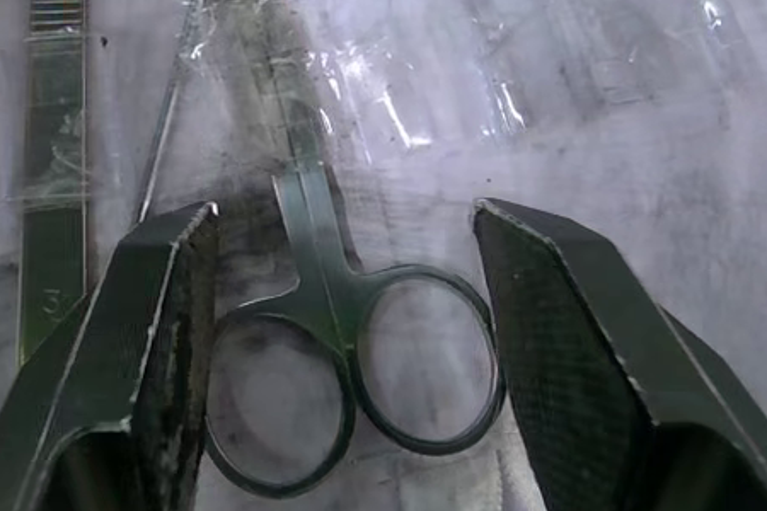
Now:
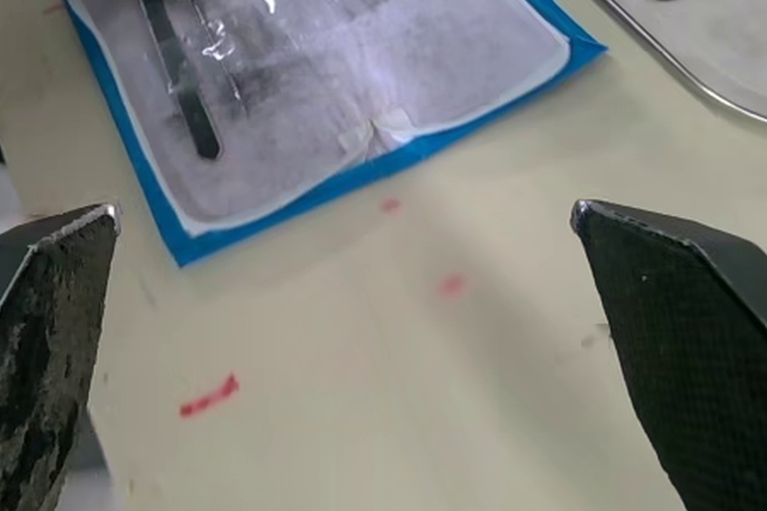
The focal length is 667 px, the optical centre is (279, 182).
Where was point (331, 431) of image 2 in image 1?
out of view
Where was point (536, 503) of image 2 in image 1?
out of view
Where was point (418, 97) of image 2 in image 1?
hidden
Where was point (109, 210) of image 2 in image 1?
on the gripper
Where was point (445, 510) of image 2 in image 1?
out of view
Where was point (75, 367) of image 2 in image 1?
on the gripper
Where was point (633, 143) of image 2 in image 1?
out of view
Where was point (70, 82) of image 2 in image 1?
out of view
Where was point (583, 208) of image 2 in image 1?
on the gripper
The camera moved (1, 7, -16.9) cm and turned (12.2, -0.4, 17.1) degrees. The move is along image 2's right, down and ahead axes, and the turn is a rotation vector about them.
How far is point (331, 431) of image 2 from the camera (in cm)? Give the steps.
In image 1: out of view, so can't triangulate
Depth by eye ≈ 20.5 cm
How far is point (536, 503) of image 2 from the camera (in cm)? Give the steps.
In image 1: out of view, so can't triangulate
Depth by eye ≈ 18.9 cm
